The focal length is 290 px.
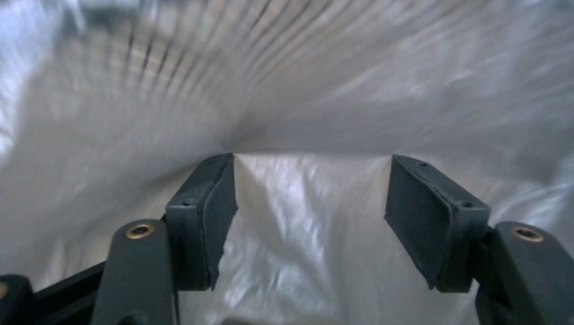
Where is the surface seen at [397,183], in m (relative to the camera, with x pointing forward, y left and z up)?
(0.103, -0.039, -0.007)

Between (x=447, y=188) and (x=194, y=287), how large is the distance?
7.3cm

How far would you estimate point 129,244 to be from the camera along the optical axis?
0.205 ft

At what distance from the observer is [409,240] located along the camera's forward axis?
0.09 m

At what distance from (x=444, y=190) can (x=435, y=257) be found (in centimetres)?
1.8

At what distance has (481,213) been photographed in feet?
0.23

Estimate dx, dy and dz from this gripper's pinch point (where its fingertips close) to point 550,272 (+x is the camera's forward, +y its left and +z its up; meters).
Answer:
(-0.060, -0.039, -0.013)

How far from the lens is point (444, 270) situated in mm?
74

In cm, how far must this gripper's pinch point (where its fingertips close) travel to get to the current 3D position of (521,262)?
6.9

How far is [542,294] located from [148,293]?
0.219 ft

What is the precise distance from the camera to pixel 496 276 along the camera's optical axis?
0.207 ft

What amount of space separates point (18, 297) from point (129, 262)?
1.8 cm

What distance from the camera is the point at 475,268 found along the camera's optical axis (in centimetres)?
7.0

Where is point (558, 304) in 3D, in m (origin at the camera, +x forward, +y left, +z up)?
(0.047, -0.044, -0.023)

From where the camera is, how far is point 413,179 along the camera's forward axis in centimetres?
9.0

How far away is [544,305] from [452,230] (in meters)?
0.03

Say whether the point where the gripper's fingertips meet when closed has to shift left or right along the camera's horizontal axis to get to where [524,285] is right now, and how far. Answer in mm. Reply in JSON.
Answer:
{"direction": "right", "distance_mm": 32}

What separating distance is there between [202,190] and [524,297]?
0.07 metres

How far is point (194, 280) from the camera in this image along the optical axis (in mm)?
77

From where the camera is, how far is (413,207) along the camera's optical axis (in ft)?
0.29

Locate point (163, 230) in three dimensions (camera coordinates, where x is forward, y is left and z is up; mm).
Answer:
(67, 28, -16)
